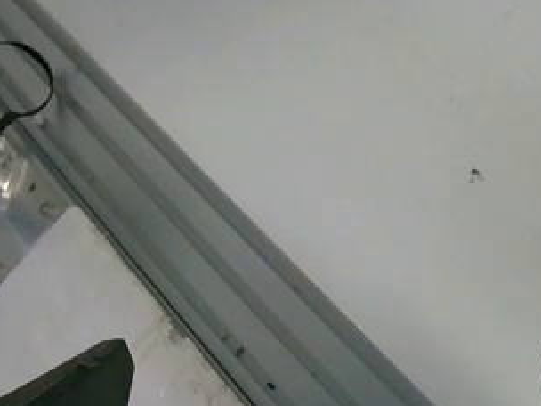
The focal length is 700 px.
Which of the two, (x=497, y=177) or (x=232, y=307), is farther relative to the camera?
(x=232, y=307)

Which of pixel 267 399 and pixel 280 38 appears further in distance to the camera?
pixel 280 38

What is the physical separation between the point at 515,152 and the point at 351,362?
0.158m

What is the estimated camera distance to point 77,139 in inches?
22.47

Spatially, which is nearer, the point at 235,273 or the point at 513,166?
the point at 513,166

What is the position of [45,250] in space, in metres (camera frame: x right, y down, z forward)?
(-0.165, 0.035, 0.534)

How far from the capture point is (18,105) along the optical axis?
0.613 metres

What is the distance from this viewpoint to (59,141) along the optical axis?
579 mm

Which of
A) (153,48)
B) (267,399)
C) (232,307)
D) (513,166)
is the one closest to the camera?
(513,166)

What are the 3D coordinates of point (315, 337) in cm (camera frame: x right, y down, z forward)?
(2.8, 8.2, 42.4)

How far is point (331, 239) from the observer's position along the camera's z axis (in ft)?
1.443

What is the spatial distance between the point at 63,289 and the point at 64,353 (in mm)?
47

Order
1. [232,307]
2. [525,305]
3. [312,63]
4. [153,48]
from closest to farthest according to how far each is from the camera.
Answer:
[525,305] → [232,307] → [312,63] → [153,48]

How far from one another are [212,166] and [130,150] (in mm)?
77

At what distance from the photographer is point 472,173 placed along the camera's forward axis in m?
0.411

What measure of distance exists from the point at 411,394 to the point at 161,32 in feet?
1.121

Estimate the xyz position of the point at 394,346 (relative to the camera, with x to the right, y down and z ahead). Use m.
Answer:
(0.072, 0.084, 0.399)

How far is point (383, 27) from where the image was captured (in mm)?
474

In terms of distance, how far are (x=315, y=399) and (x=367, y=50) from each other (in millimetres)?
231

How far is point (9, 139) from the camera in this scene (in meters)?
0.596

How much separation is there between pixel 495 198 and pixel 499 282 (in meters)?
0.050

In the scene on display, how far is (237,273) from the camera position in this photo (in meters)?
0.465

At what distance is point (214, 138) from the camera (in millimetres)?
508
